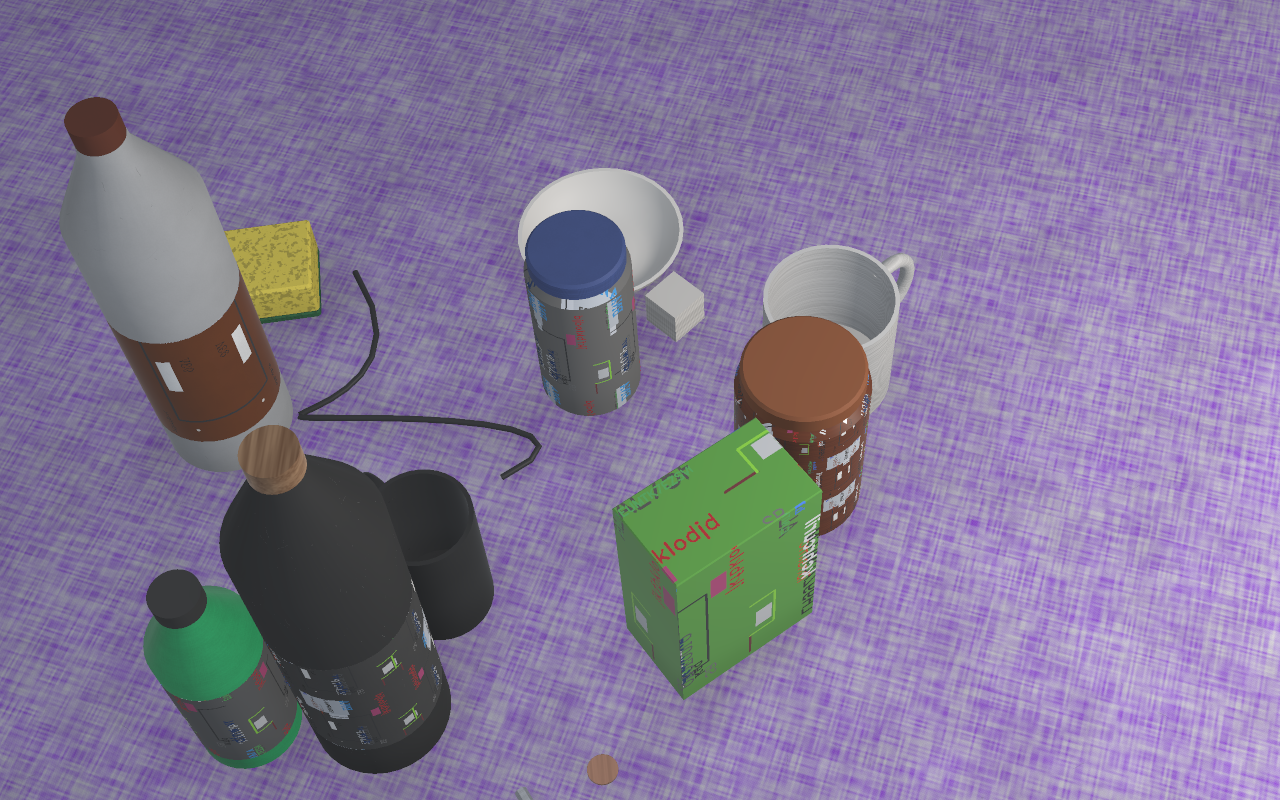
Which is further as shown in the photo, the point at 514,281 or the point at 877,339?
the point at 514,281

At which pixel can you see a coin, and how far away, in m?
[602,769], 1.039 m

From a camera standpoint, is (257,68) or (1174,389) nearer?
(1174,389)

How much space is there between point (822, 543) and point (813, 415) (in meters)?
0.147

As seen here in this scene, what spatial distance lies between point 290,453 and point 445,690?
0.288 m

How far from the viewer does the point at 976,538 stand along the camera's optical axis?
111.6 cm

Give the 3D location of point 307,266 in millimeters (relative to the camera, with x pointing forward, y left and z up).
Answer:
(1221, 241, 97)

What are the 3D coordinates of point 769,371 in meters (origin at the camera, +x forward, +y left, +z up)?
(1.020, -0.078, 0.017)

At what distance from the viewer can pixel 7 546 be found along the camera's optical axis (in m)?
1.148

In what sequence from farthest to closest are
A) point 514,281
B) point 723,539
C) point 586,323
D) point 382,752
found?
1. point 514,281
2. point 586,323
3. point 382,752
4. point 723,539

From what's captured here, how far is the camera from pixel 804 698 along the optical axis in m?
1.060

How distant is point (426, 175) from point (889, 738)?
56.8 centimetres

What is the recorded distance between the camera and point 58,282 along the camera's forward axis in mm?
1272

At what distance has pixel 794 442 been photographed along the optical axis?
3.331ft

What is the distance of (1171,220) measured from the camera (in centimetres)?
125.4

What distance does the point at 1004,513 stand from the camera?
1125 mm

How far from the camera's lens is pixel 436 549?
112.5 cm

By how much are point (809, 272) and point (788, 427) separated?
186 mm
